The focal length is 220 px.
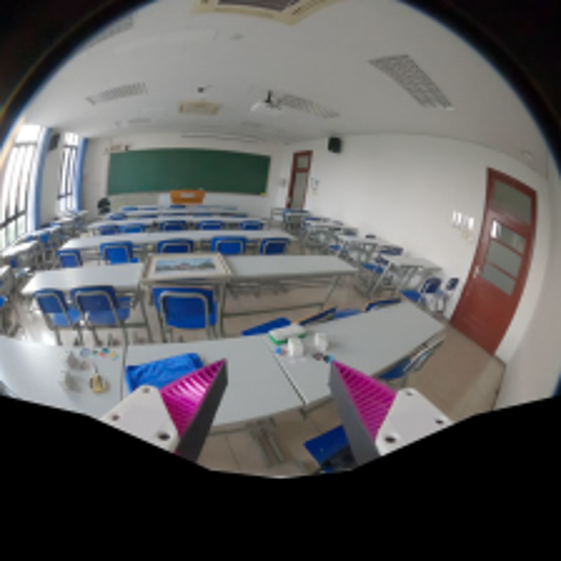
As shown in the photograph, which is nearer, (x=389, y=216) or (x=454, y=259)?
(x=454, y=259)

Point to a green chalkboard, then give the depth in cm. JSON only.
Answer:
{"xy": [189, 171], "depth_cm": 596.3}

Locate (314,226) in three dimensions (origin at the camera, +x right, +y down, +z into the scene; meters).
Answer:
(0.742, -1.178, 4.738)

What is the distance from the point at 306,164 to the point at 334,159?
1401 millimetres

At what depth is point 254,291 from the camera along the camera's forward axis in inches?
118.66

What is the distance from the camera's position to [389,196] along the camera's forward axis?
408.6 centimetres

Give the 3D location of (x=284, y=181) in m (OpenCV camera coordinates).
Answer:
(0.127, -3.662, 7.625)

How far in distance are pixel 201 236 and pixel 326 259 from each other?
1.384 metres

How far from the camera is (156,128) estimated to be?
14.334 feet

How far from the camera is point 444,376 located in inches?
71.49

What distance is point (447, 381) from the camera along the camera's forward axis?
173.2 cm

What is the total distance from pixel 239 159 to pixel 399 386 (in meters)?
7.625

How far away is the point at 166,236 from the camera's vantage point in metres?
2.125

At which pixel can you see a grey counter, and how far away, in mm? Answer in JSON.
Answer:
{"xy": [281, 381], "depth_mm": 727}

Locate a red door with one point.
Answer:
(509, 259)

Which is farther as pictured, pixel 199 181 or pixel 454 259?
pixel 199 181

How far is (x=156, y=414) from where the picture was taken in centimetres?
6.9

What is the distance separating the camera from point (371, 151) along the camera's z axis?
13.856 ft

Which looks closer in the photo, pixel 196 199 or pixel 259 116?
pixel 259 116

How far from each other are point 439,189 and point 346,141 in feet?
9.675
